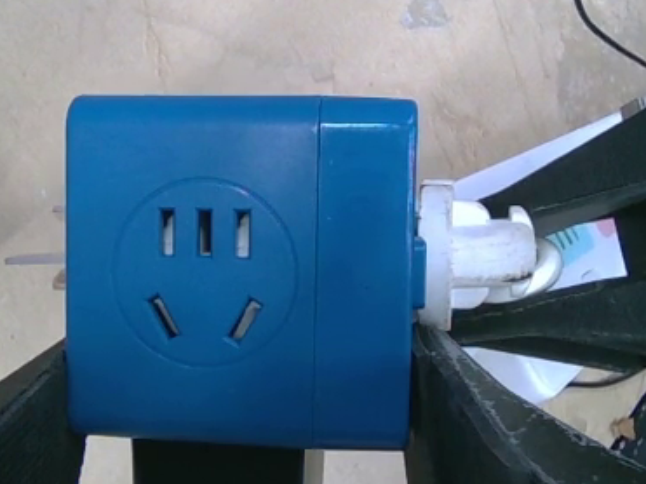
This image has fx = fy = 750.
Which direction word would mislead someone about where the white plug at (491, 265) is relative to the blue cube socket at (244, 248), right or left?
left
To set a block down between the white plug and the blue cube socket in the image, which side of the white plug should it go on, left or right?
left
